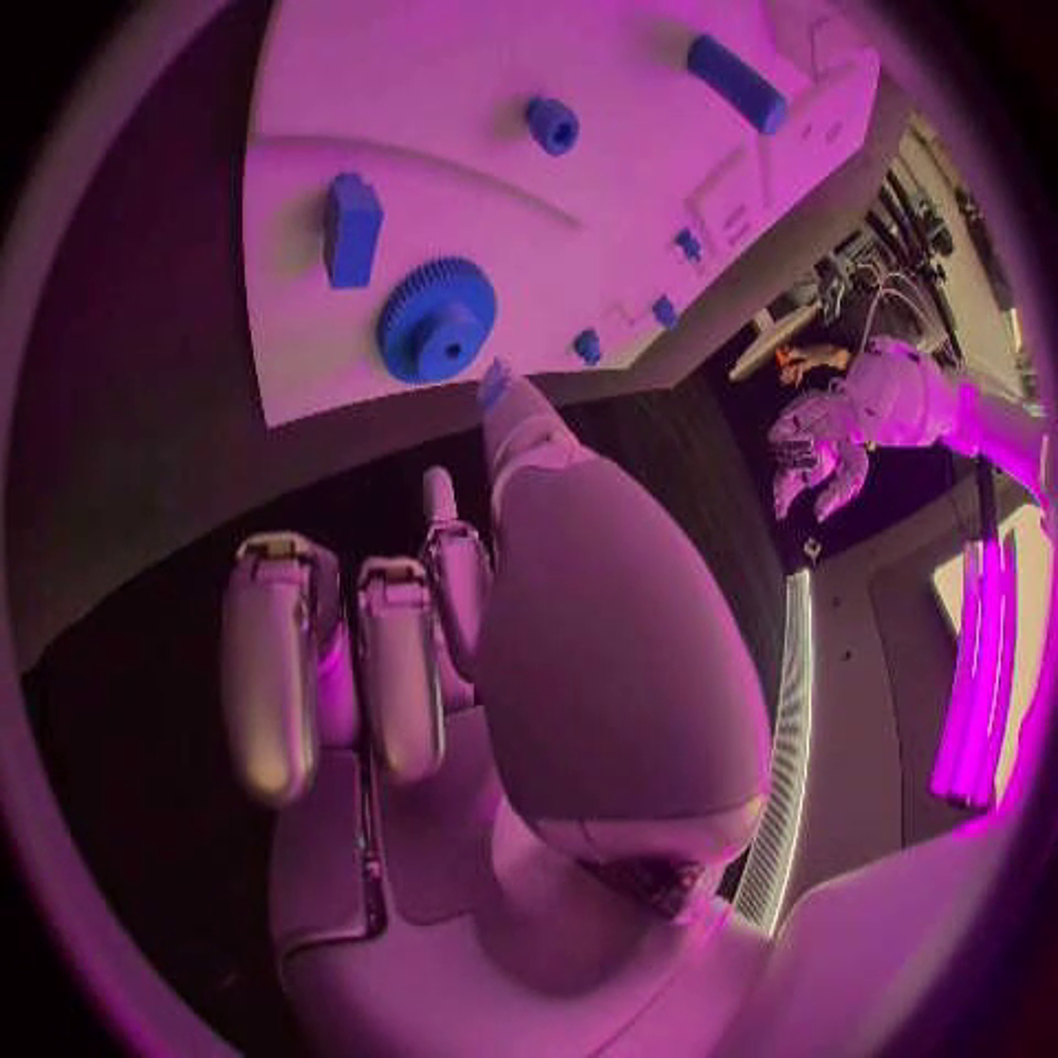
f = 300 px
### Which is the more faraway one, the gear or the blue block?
I think the gear.

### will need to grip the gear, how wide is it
5.7 cm

